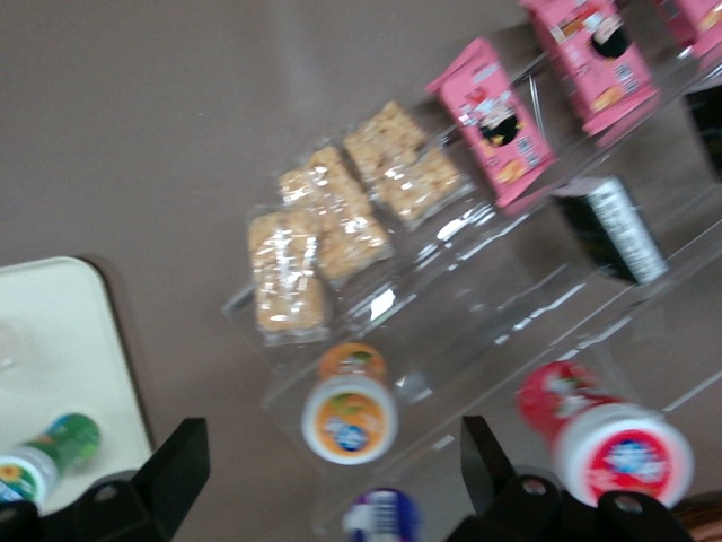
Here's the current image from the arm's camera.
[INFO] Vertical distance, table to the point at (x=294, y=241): 2.3 inches.
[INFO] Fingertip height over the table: 10.8 inches.
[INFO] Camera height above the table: 16.5 inches.
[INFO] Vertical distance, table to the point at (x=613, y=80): 2.6 inches.
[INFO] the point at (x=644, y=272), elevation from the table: 5.6 inches.
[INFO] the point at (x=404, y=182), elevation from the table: 2.0 inches.
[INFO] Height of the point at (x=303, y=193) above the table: 1.2 inches.
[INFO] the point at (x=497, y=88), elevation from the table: 2.6 inches.
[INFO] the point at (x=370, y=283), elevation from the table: 0.0 inches.
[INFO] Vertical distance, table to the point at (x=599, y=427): 8.9 inches.
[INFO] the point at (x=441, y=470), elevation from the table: 0.0 inches.
